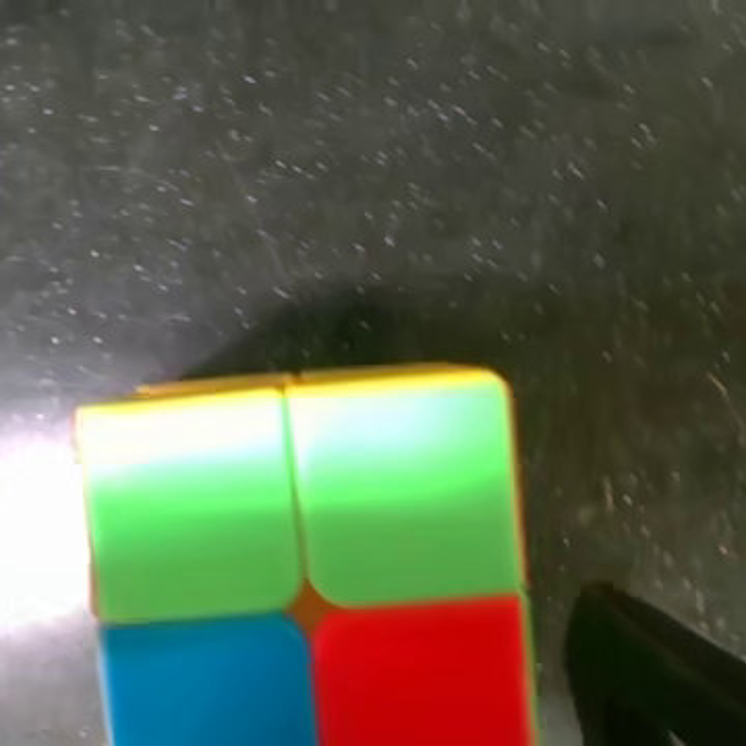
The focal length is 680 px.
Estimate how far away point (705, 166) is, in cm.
12.4
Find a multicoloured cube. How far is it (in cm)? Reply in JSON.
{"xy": [303, 496], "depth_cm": 7.9}
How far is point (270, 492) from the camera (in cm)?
7.9
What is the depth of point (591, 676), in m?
0.078
